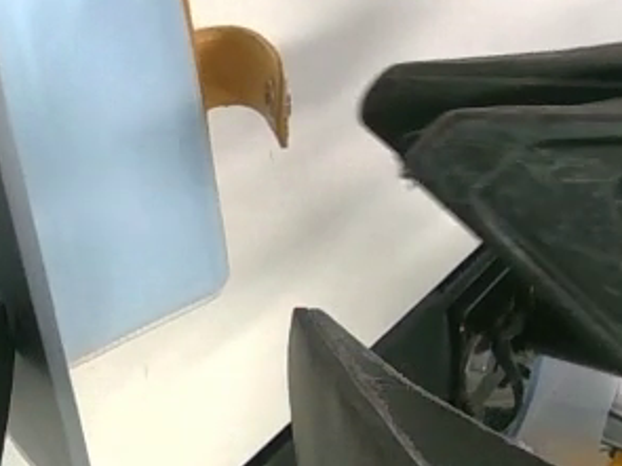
What distance is the surface at (266, 355) from the camera at? No need to be exact. Reply in plain English.
Answer:
Approximately 308 mm.
Is the surface at (279, 266) further away from the camera than the surface at (218, 140)?
Answer:
Yes
What's the distance from my viewpoint to the surface at (319, 412)? No need to be exact. Reply in plain English.
Answer:
Depth: 112 mm.
Could you estimate how far the surface at (123, 283) is from the camera? No need to be exact. Reply in plain English.
Answer:
It's about 213 mm away.
